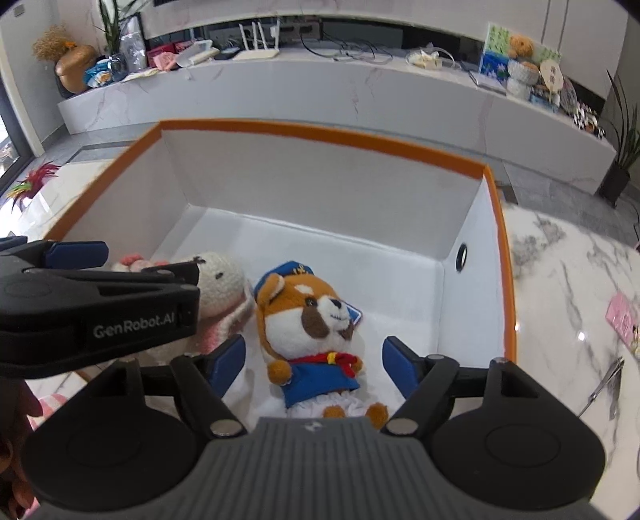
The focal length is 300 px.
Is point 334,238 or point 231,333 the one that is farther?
point 334,238

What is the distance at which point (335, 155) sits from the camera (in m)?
0.220

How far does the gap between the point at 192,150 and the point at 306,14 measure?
132.3cm

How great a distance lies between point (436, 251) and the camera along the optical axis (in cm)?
26.5

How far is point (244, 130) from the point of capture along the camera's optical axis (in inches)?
8.79

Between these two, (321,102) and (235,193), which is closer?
(235,193)

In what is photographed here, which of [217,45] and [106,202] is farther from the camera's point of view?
[217,45]

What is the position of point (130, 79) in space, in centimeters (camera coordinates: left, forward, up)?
(101.6, 116.2, 105.4)

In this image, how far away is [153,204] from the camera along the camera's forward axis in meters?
0.265

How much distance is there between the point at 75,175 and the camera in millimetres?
411

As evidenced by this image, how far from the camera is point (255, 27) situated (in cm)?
105.6

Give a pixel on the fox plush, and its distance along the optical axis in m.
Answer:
(310,324), 0.175 m

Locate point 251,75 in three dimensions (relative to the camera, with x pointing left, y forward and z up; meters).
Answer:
(0.283, 1.103, 0.866)

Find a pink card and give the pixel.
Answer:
(622, 316)

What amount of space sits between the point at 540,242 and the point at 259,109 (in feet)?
4.291

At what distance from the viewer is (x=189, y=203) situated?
321 millimetres

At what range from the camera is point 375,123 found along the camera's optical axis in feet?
3.878

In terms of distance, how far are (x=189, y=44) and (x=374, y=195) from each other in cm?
167.7

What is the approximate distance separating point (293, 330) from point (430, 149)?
15.4 centimetres
